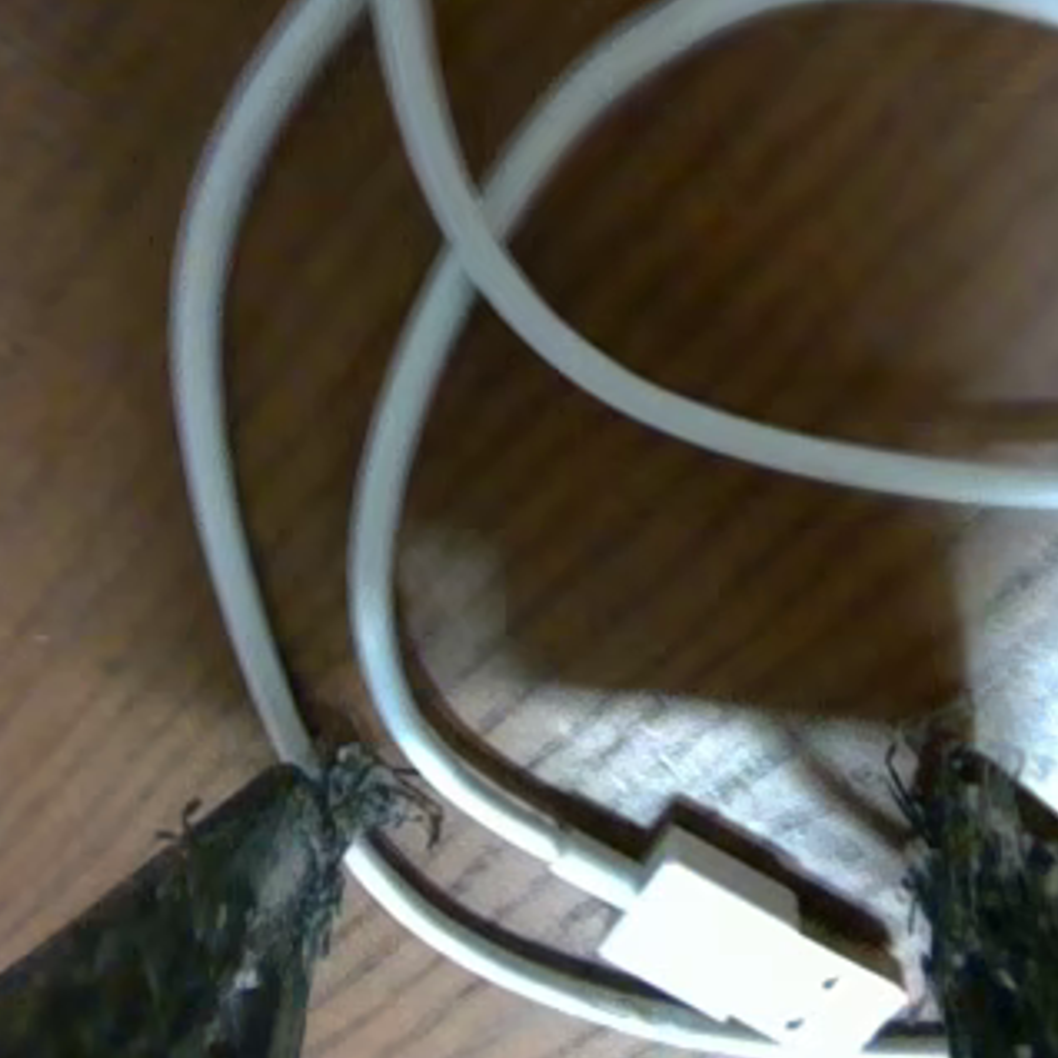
Q1. How far is the small white plug located at (713,939) from where the picture was taken? Reply in plain English.
A1. The small white plug located at (713,939) sits 10.1 centimetres from the camera.

Q2. Along whichever side is longest, how long is the small white plug located at (713,939)? Reply in plain English.
A2. Tip to tip, the small white plug located at (713,939) measures about 2.6 centimetres.

